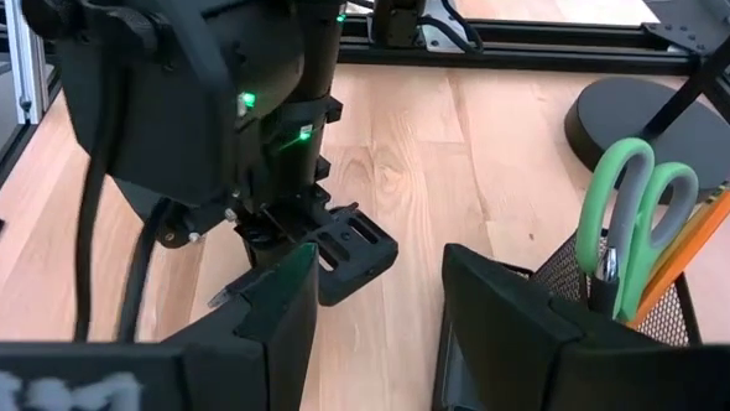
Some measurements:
- To centre the orange pencil at pixel (x=703, y=224) in a zoomed-in view, which direction should the view window pan, right or left?
[1] right [2] left
- 1
- Taking max over x of the image's centre point and the orange pencil at pixel (x=703, y=224), which would be picked, the centre or the object?
[1] the object [2] the centre
- 1
- Say the green-handled scissors at pixel (x=640, y=242) is blown rightward. Does it drift toward the edge or the middle of the image?
[1] the edge [2] the middle
- 1
